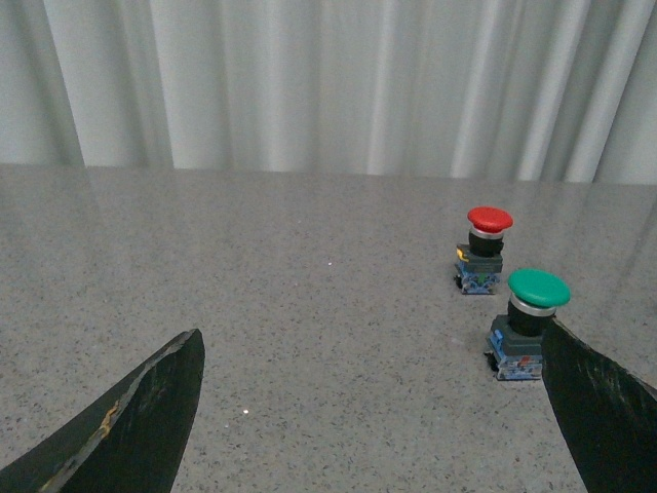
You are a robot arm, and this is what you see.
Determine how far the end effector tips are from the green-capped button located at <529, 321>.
20.7 cm

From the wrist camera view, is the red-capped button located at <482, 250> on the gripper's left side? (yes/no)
No

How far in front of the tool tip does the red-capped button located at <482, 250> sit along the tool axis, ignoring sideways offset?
23.9 cm

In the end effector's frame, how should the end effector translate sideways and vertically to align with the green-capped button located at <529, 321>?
Right 12.3 cm, down 10.4 cm

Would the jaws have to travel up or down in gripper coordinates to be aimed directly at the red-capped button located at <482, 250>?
Down

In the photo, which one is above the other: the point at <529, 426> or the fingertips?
The fingertips

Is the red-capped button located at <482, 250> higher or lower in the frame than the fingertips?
Higher

